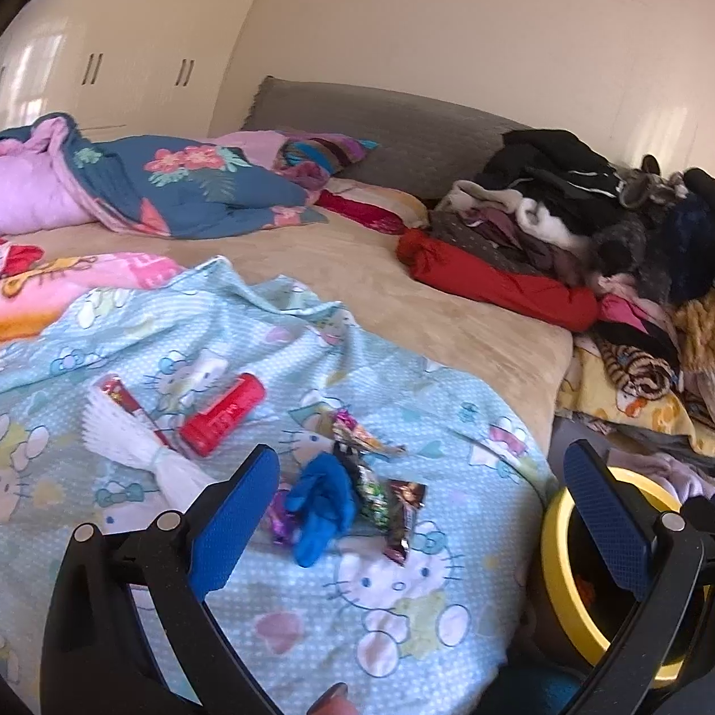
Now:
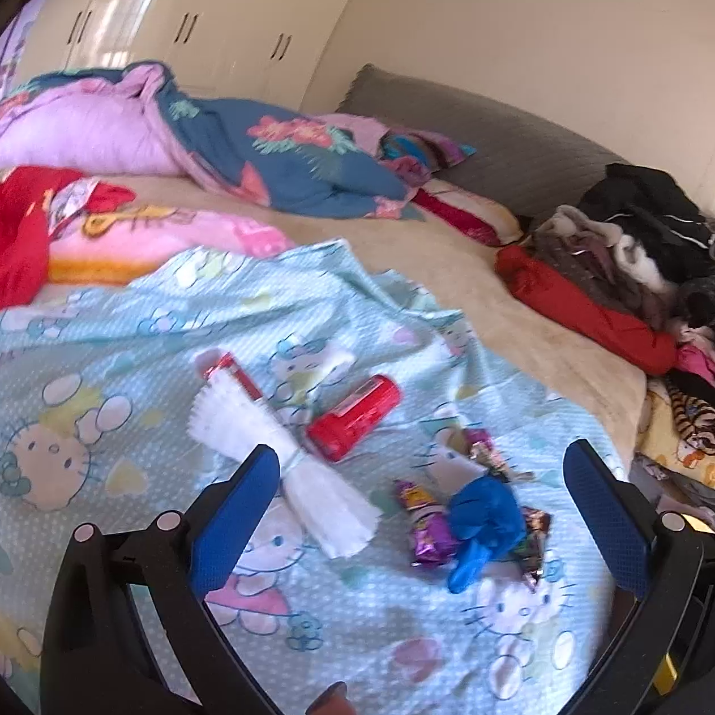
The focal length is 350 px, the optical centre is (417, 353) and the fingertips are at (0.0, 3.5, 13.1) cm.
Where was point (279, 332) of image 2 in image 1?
[161, 351]
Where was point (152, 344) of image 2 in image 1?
[60, 381]
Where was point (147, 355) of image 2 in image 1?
[57, 390]
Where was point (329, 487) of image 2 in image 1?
[187, 475]
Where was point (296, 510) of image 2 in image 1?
[167, 500]
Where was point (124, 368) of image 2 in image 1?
[41, 404]
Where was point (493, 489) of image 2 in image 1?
[327, 463]
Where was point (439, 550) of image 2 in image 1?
[285, 526]
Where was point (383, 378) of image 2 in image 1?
[247, 376]
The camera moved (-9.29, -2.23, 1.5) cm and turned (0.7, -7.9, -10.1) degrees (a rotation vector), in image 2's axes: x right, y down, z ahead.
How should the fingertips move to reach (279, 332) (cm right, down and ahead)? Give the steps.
Match in image 1: (161, 351)
Lens distortion: too large to triangulate
Depth ≈ 31.9 cm
Right of the camera ≈ -13.3 cm
Down from the camera ≈ -2.1 cm
From the fingertips = (right, down, depth) − fingertips = (-13.3, -2.1, 31.9) − (0.0, 3.5, 13.1) = (-13.3, -5.6, 18.8) cm
Between the fingers? no
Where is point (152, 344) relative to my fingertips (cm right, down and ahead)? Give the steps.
Match in image 1: (60, 381)
Lens distortion: too large to triangulate
Depth ≈ 24.0 cm
Right of the camera ≈ -23.1 cm
Down from the camera ≈ -0.8 cm
From the fingertips = (right, down, depth) − fingertips = (-23.1, -0.8, 24.0) − (0.0, 3.5, 13.1) = (-23.1, -4.3, 10.9) cm
Between the fingers? no
